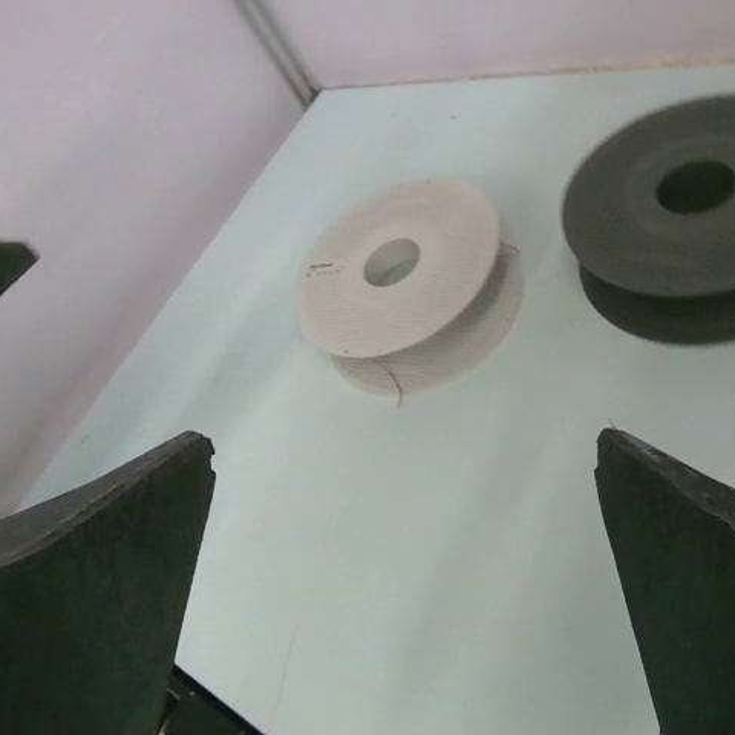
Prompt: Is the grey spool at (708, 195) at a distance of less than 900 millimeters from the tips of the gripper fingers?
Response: yes

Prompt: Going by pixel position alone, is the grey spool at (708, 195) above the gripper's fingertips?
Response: yes

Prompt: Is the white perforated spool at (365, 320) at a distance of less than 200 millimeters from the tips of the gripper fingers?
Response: no

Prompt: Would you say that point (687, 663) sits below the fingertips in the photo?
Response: yes

